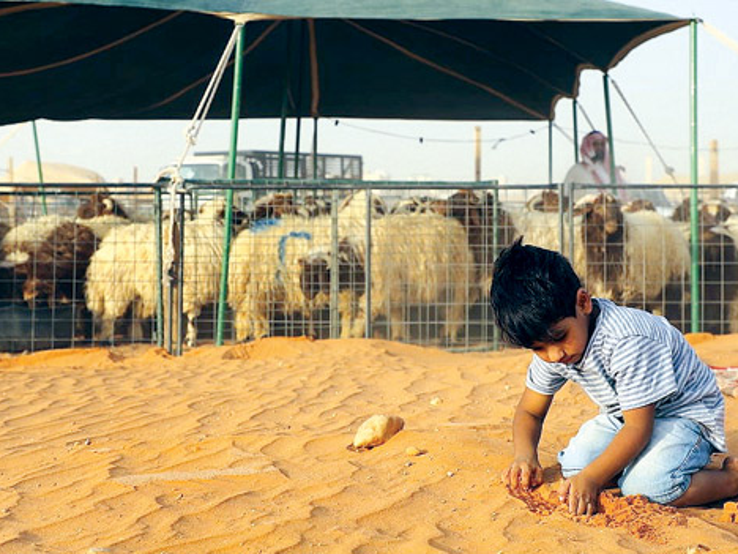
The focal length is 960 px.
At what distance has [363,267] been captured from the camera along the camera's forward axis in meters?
10.4

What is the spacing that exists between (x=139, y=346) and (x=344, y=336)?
238cm

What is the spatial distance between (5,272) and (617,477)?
8907 millimetres

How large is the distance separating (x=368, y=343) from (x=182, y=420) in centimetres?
364

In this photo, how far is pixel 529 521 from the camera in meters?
3.46

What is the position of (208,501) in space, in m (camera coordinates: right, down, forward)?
(-0.63, 0.88, 3.78)

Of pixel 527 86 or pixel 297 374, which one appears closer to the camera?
pixel 297 374

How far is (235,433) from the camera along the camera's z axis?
5280mm

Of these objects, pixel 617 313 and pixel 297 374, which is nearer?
pixel 617 313

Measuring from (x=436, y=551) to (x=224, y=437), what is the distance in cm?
198

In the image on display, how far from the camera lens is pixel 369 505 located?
3.69 metres

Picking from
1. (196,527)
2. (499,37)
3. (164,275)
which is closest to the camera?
(196,527)

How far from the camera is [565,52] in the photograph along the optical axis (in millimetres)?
13288

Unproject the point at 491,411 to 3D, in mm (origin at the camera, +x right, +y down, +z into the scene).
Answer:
(755, 828, 5897)

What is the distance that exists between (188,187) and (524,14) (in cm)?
403

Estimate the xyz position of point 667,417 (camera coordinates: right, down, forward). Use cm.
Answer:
(117, 55, 372)

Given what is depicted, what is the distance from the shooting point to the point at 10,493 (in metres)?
4.02

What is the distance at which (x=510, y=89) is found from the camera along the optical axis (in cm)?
1562

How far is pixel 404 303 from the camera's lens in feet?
34.4

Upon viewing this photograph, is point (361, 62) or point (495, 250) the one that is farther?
point (361, 62)

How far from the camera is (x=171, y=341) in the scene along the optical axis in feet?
31.3

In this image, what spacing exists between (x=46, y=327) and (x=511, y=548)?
8394 millimetres

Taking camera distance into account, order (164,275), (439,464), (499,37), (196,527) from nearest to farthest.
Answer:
(196,527)
(439,464)
(164,275)
(499,37)
